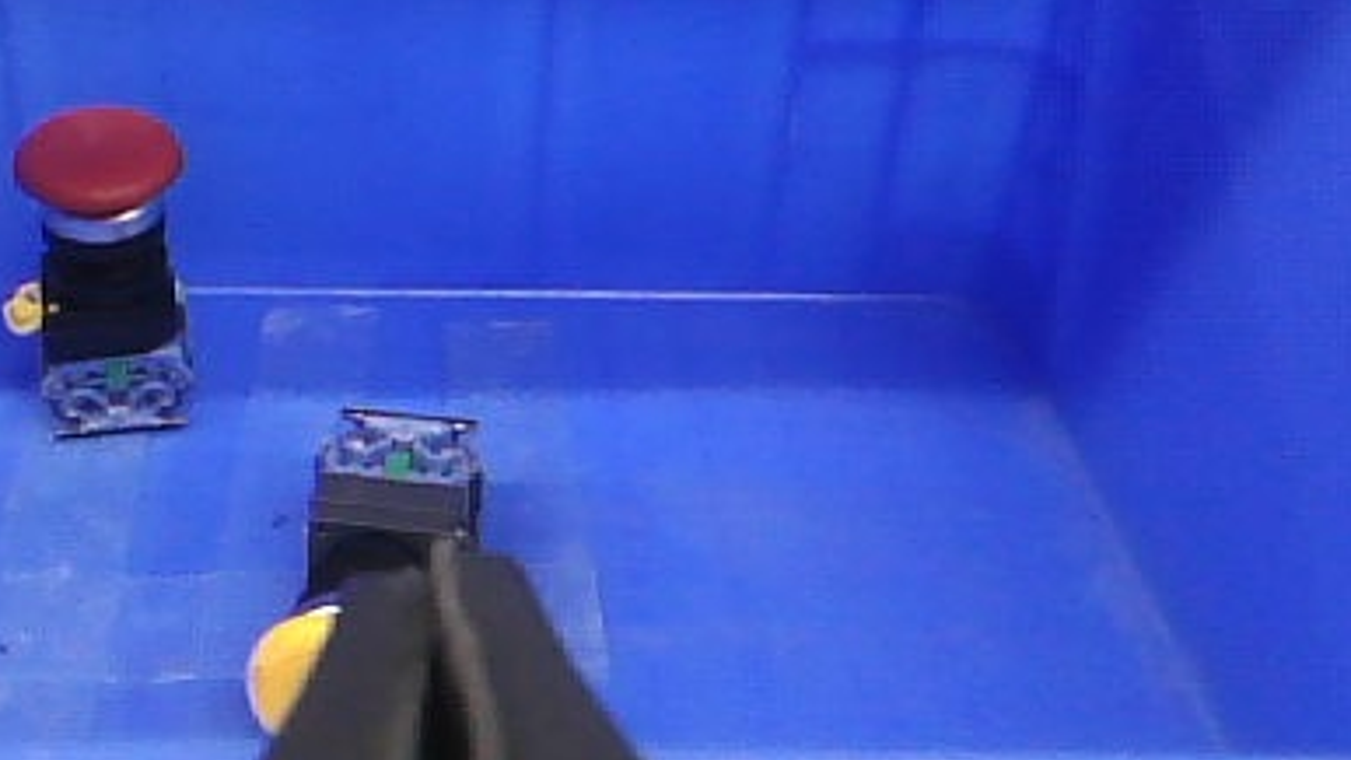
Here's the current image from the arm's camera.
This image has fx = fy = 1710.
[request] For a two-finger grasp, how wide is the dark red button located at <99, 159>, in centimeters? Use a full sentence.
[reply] From the image, the width of the dark red button located at <99, 159> is estimated at 3.5 cm.
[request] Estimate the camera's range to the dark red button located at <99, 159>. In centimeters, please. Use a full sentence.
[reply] Along the camera's viewing axis, the dark red button located at <99, 159> is 36.5 cm out.
